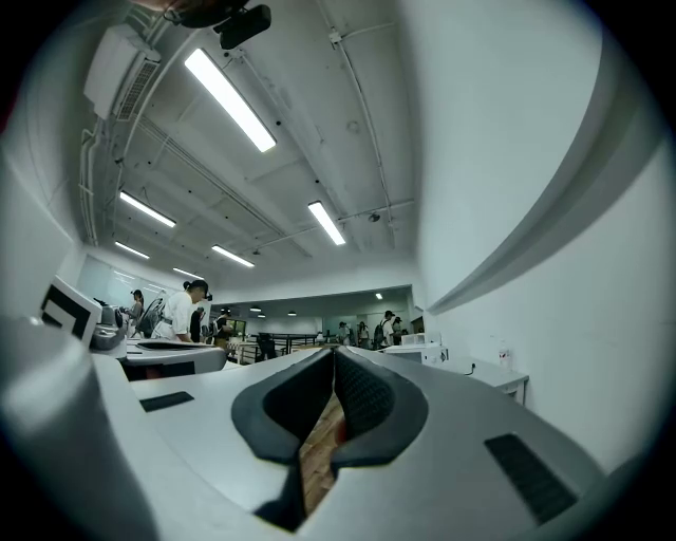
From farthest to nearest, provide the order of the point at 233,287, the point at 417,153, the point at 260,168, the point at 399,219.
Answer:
the point at 233,287 → the point at 399,219 → the point at 260,168 → the point at 417,153

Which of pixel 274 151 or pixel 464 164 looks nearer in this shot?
pixel 464 164

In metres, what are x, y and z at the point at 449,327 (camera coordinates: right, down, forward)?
(1.672, 0.883, 2.003)

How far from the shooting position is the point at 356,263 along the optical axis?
413.0cm

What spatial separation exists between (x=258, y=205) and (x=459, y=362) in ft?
12.22

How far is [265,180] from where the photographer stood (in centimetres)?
230.0

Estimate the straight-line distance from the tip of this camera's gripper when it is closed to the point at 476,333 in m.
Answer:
1.80

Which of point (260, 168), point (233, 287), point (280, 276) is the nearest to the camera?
point (260, 168)

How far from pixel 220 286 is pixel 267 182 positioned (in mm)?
5889

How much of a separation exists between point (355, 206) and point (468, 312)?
2403mm

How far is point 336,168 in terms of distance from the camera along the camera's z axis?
2.11 m

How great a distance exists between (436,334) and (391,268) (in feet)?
5.84

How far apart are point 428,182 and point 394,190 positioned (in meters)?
0.85

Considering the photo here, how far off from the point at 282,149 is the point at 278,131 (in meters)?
0.27

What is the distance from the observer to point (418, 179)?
1.79 m

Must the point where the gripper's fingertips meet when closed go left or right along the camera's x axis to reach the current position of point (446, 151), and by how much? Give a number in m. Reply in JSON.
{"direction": "right", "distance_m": 0.821}

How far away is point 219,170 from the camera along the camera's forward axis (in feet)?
6.50

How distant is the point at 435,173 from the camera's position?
1.23m

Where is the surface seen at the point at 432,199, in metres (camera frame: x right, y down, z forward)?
(1.045, -0.745, 1.513)

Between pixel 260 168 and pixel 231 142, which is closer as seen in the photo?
pixel 231 142

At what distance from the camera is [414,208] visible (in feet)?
8.24

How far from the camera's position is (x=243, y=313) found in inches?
249.39

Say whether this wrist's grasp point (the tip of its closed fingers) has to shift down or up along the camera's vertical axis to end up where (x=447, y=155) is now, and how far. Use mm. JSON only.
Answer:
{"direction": "up", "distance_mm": 888}

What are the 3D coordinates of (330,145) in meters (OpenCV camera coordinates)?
(-0.084, -1.582, 1.774)

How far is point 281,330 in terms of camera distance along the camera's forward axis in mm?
5761

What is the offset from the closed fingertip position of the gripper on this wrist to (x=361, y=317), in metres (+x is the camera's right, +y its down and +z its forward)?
(0.872, 1.667, 5.210)

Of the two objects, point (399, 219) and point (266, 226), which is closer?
point (399, 219)
